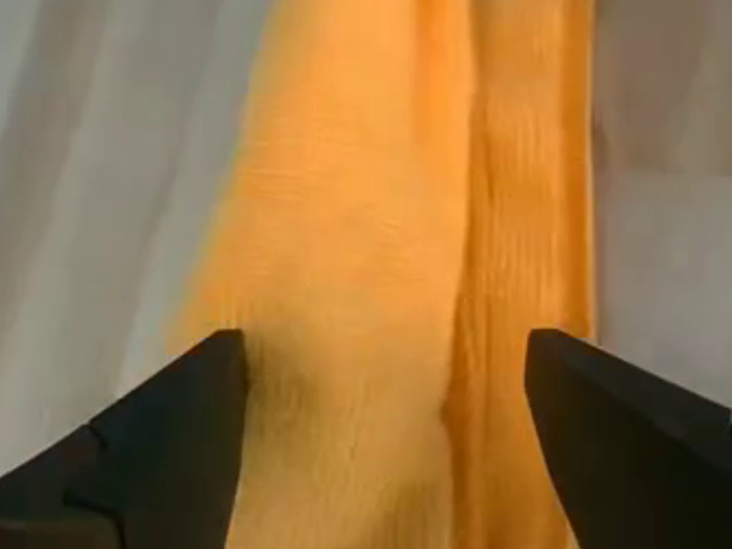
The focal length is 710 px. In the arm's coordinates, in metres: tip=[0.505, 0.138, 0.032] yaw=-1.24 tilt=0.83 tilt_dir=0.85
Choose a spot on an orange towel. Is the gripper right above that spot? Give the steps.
Orange towel: at (362, 264)
Going straight down, the gripper lands at: (443, 376)
Error right in the picture: about -0.009 m
Error up in the picture: about 0.018 m
Picture right, in the arm's axes = (cos(yaw), sin(yaw)) = (cos(-1.24), sin(-1.24)) = (0.325, -0.946)
Picture up, in the arm's axes = (-sin(yaw), cos(yaw)) = (0.946, 0.325)
Move = error right * picture right + error up * picture up = -0.009 * (0.325, -0.946) + 0.018 * (0.946, 0.325) = (0.014, 0.014) m
New position = tip + move = (0.505, 0.138) + (0.014, 0.014) = (0.519, 0.152) m
Distance to move = sqrt(0.014^2 + 0.014^2) = 0.01980 m
Lined up (within 0.02 m)? 0.01980 < 0.02, so yes
